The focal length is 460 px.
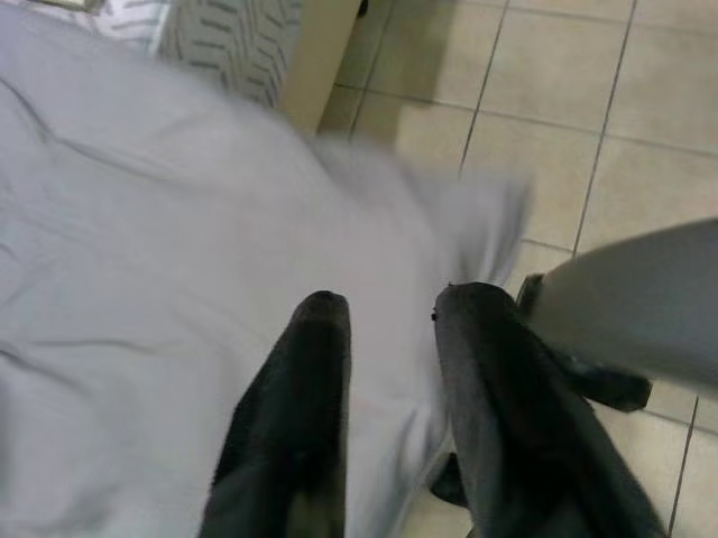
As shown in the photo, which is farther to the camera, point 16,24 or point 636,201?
point 636,201

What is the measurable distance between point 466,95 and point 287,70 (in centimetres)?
39.5

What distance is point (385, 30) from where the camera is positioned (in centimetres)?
83.6

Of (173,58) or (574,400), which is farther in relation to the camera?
(173,58)

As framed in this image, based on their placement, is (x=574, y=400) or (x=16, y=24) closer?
(x=574, y=400)

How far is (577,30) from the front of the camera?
778mm

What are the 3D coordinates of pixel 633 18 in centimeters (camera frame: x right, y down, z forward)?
(45.8, -42.7, 76.6)

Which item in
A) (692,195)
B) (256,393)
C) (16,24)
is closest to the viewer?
(256,393)

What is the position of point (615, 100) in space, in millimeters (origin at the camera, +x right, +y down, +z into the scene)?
(416, -280, 746)

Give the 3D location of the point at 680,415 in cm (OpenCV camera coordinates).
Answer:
(46.0, 21.1, 65.6)

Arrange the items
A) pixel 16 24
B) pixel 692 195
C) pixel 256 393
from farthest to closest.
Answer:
pixel 692 195 > pixel 16 24 > pixel 256 393

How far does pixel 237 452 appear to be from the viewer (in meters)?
0.06

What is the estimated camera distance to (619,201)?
71.7cm

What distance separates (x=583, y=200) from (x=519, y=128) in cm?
16.0

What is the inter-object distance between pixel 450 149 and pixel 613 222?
0.29 m

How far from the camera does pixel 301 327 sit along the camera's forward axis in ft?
0.26

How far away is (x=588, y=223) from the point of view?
72.1 centimetres

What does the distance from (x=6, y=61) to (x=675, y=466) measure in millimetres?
880

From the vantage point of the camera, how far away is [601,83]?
75.6 cm

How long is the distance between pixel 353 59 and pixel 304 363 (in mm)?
868

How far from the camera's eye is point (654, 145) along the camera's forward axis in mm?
722

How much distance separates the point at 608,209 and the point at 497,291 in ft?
2.42

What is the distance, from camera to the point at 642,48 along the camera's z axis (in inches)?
29.73
